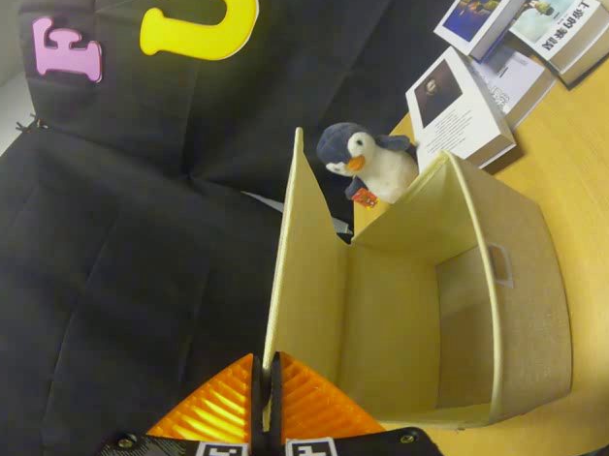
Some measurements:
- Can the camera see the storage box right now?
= yes
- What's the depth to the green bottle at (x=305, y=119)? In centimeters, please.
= can't see any green bottle
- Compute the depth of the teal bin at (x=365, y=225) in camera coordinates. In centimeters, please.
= not visible
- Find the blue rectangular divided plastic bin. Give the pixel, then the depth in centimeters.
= can't see any blue rectangular divided plastic bin
